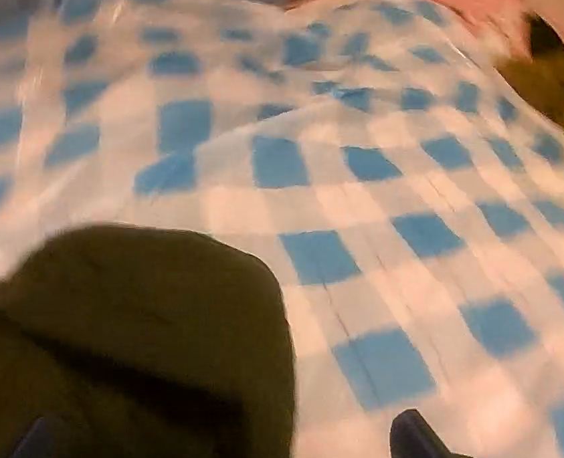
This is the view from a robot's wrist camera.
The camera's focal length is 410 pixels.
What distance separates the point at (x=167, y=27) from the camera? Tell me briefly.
Depth: 59.3 cm.
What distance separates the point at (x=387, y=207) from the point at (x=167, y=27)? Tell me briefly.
Somewhere around 44.8 cm.
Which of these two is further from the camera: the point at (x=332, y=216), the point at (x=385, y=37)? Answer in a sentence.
The point at (x=385, y=37), it's more distant.
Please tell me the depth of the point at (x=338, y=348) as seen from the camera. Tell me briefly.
Looks like 27.8 cm.
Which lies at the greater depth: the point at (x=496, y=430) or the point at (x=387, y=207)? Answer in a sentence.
My answer is the point at (x=387, y=207).
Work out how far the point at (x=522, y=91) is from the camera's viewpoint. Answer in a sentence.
The depth is 74.8 cm.
